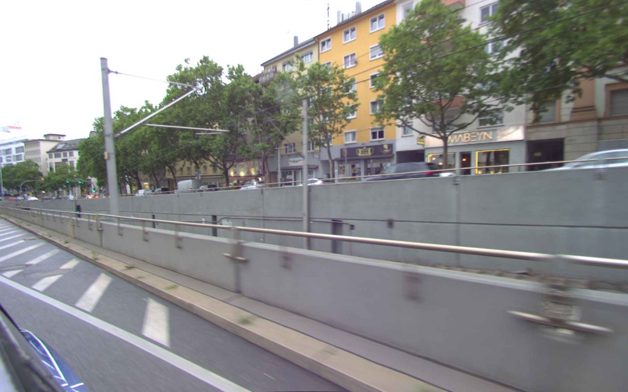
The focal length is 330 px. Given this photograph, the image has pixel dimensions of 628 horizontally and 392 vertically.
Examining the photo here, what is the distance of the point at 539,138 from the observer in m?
24.3

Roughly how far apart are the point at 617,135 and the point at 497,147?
6977mm

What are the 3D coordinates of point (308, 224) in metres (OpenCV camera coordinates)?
(-0.04, 1.33, 14.89)

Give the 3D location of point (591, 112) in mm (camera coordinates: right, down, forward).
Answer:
(18879, -5326, 21812)

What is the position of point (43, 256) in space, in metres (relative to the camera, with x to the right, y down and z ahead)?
(-7.24, 1.62, 8.89)

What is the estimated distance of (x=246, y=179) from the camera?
52098 mm

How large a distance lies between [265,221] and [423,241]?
8683 mm

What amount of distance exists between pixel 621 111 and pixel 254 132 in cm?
3406

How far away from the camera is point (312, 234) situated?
14.8 m

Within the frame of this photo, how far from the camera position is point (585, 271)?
8328 mm

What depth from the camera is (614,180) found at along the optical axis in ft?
26.0

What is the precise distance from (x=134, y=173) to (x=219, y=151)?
45.8m

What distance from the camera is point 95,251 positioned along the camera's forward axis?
8.70 metres

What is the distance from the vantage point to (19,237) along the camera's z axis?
1377 centimetres

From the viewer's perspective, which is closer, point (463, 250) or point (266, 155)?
point (463, 250)

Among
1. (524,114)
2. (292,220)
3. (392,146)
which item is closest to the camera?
(292,220)

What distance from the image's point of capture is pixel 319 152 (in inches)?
1597

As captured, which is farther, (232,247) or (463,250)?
(232,247)

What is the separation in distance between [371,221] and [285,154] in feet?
113

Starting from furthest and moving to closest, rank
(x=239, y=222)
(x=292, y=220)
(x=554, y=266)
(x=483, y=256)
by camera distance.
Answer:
(x=239, y=222) > (x=292, y=220) > (x=483, y=256) > (x=554, y=266)

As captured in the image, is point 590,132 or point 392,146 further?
point 392,146

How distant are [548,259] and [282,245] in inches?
426

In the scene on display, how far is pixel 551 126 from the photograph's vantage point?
23.7 metres
